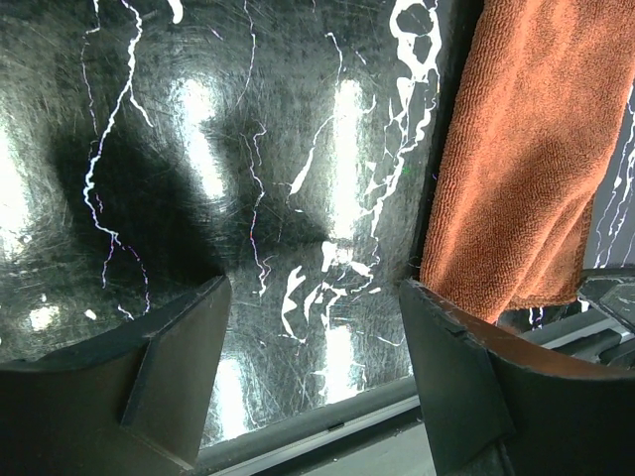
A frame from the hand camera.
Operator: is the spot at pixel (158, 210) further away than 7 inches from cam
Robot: No
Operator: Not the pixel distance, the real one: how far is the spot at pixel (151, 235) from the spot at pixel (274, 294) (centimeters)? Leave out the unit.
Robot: 5.6
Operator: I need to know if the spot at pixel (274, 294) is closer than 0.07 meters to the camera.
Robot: No
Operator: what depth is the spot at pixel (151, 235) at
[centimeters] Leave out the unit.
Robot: 13.4
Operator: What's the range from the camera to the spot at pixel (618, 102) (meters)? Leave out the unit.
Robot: 0.186
